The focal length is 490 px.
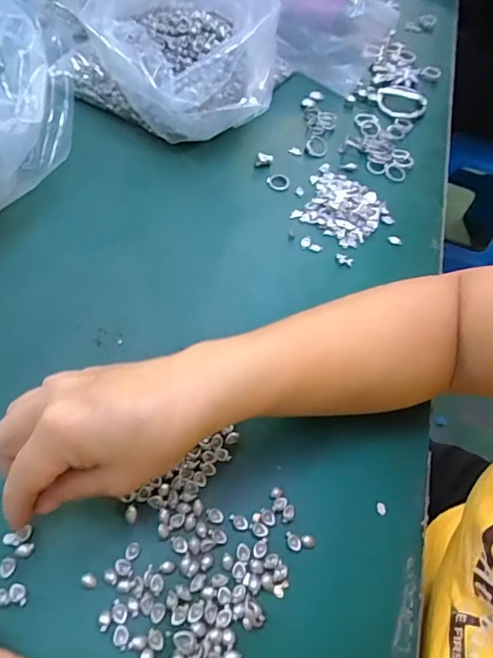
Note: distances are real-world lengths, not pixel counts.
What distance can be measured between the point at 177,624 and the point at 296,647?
0.222 feet

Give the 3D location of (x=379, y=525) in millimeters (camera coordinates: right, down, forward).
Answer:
(85, 126, 311)

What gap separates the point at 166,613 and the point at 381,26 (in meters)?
0.65

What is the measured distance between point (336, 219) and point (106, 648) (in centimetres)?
37.2

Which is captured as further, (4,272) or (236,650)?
(4,272)

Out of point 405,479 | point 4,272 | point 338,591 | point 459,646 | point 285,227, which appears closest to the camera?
point 459,646

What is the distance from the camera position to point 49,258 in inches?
15.80

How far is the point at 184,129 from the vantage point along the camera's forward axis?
460 millimetres

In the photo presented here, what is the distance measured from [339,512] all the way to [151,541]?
0.12 m

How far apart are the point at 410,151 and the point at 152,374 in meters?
0.40

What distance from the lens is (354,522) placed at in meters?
0.31

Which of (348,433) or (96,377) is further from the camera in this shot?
(348,433)

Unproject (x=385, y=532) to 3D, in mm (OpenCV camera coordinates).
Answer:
(89, 129, 309)

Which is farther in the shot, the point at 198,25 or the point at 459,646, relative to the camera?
the point at 198,25

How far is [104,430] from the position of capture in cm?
23.4

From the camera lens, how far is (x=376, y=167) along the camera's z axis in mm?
502

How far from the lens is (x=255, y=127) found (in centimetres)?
49.9

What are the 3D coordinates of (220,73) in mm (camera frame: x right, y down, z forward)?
(-24, -241, 457)

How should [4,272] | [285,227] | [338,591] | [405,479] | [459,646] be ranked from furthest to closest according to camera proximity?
[285,227], [4,272], [405,479], [338,591], [459,646]

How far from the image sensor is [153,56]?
17.98 inches

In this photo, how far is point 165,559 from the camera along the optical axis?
0.28 metres

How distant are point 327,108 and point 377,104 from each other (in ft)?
0.19

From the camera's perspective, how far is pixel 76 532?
0.940ft
